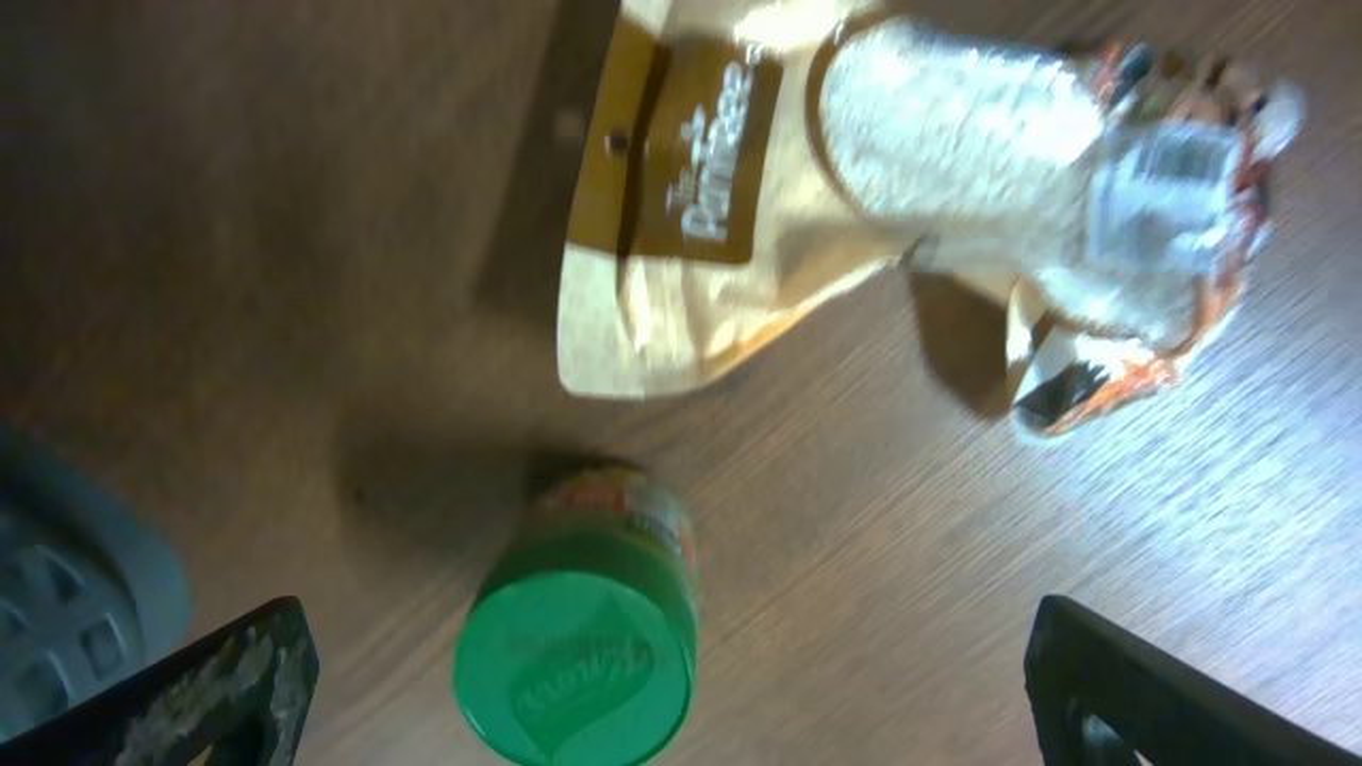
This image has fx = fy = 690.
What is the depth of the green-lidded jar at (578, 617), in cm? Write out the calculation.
Physical span ≈ 6.1 cm
Endpoints: (469, 617), (696, 617)
Span in the image = 696 - 469 = 227 px
Depth = focal length * physical span / span in the image = 690 * 6.1 / 227 = 18.5 cm
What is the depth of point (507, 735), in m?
0.19
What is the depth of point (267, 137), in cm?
23.5
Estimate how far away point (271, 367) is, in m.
0.25
